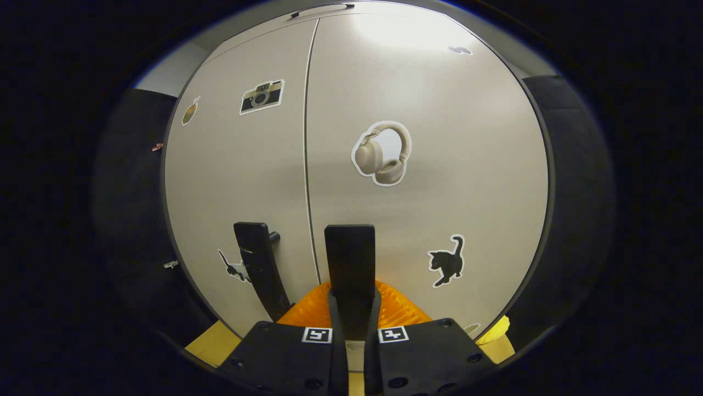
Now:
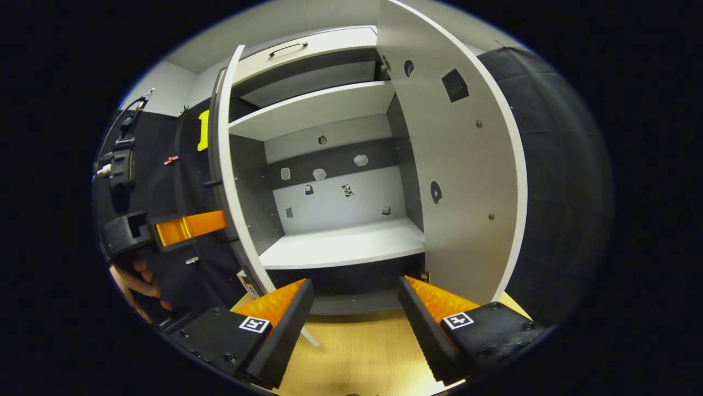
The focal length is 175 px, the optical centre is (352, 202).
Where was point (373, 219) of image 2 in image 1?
hidden
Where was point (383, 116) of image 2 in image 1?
hidden
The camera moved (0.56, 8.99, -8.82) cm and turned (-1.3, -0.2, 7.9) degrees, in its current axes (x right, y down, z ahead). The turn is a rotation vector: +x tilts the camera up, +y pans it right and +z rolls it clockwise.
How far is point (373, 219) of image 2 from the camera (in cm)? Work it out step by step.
Same point in image 1: hidden, so can't triangulate
Depth ≈ 61.4 cm
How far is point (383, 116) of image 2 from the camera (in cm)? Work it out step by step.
Same point in image 1: hidden, so can't triangulate
Depth ≈ 53.9 cm
